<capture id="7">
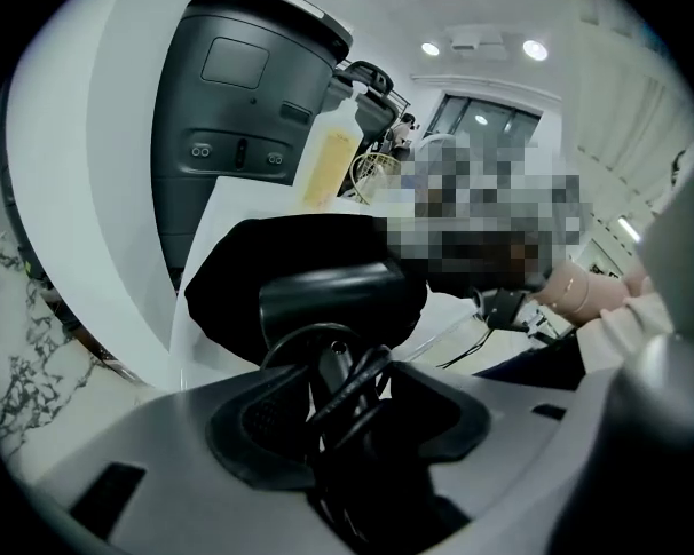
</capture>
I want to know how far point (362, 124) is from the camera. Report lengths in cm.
82.2 cm
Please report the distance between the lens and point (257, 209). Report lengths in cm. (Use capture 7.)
32.3 cm
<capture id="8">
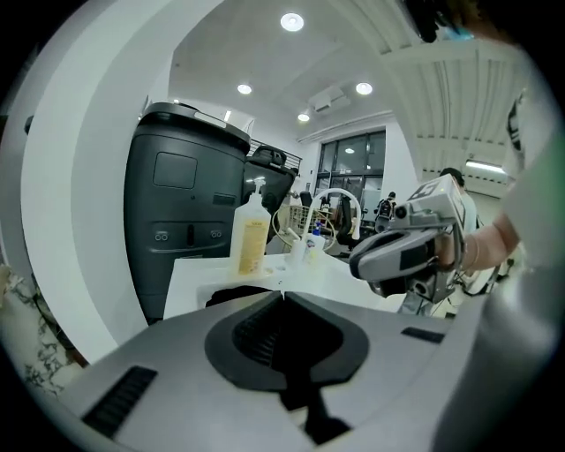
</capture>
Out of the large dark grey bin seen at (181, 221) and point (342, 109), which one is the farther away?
Point (342, 109)
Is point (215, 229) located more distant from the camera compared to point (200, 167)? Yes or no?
Yes
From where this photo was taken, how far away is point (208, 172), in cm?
49.1 cm
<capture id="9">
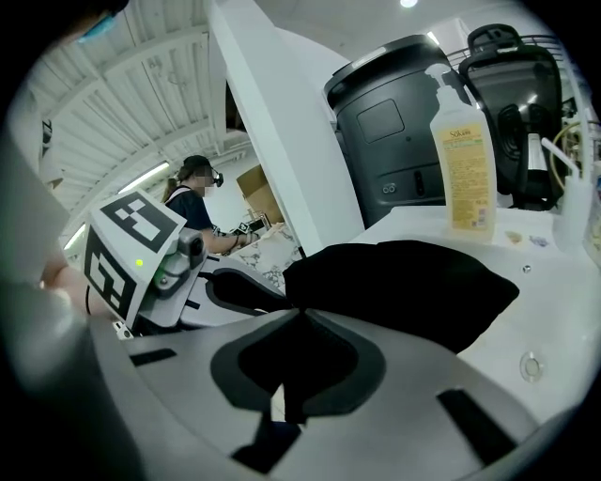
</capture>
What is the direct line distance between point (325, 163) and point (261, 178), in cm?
119.5 cm
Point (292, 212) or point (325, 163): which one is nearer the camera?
Point (325, 163)
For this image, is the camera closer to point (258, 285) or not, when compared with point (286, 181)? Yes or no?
Yes
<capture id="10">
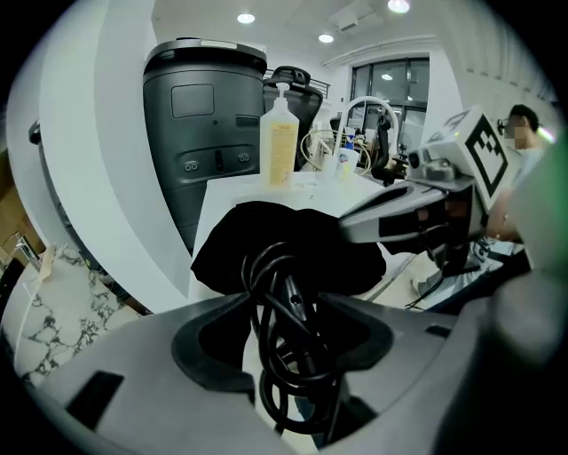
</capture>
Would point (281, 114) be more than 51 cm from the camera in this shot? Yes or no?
No
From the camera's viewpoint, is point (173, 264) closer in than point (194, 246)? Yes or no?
No
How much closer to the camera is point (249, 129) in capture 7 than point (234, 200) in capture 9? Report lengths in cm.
303.9 cm
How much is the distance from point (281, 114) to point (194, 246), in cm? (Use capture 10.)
36.4 cm
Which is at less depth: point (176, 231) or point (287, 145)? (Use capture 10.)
Point (287, 145)
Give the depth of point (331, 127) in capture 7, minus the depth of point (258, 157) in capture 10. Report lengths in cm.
-33.1 cm
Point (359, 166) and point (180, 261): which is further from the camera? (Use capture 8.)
Point (359, 166)
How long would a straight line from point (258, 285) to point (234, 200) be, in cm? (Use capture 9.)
382.2 cm
